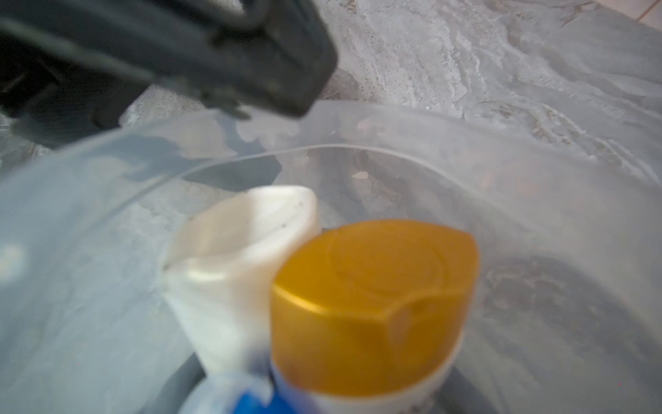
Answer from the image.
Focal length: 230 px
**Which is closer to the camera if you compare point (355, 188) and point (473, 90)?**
point (355, 188)

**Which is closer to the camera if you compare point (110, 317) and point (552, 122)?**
point (110, 317)

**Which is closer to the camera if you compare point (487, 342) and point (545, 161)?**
point (487, 342)

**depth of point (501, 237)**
roughly 16.2cm

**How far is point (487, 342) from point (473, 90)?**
roughly 20.0cm

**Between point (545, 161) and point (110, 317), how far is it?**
roughly 33.3cm

